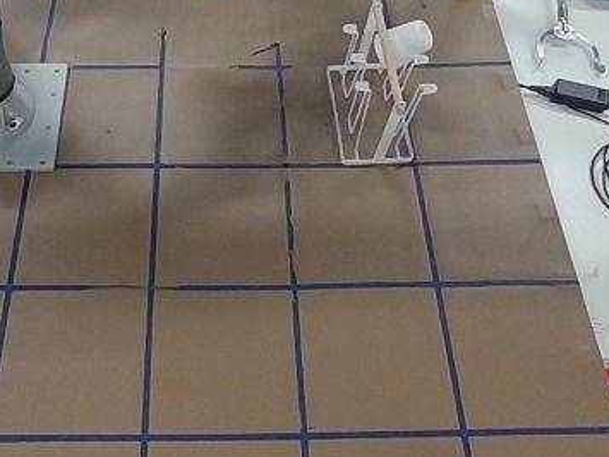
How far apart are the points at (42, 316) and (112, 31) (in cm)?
63.3
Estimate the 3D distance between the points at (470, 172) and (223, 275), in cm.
49.7
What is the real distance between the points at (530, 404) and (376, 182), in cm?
43.3
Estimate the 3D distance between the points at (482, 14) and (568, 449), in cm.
87.7
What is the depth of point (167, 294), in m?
1.06
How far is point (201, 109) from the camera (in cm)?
124.3
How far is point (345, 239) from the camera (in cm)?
110.2
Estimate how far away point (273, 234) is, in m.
1.11
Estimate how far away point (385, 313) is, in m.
1.03
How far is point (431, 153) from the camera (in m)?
1.19
